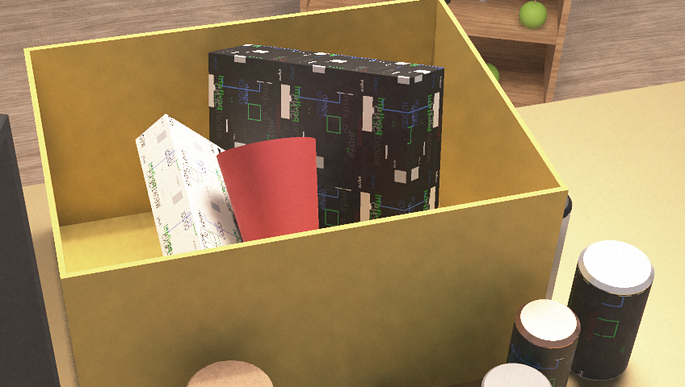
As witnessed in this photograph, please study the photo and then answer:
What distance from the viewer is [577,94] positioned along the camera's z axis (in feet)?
9.330

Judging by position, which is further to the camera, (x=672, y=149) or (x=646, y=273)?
(x=672, y=149)

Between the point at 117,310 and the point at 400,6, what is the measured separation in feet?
1.436

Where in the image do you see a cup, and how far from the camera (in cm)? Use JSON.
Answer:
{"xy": [272, 186], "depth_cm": 92.4}

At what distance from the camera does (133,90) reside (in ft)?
3.660

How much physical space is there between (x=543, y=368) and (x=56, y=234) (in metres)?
0.398

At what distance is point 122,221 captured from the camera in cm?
120.8

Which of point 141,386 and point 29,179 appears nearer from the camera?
point 141,386

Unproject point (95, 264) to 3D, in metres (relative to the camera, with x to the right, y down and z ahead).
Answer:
(-0.244, 0.071, 1.159)

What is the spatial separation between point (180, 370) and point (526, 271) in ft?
0.980

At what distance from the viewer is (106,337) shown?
0.896 metres

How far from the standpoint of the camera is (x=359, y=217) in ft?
3.312

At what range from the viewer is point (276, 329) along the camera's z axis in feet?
3.103

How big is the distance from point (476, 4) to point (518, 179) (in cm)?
175.6

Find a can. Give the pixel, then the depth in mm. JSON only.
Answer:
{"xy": [608, 306], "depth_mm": 1006}

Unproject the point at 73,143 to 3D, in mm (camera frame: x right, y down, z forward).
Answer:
(-261, -48, 1136)

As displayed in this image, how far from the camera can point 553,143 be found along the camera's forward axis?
1.334m

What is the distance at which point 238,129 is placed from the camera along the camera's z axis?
105.8 centimetres

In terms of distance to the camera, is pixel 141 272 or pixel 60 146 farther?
pixel 60 146
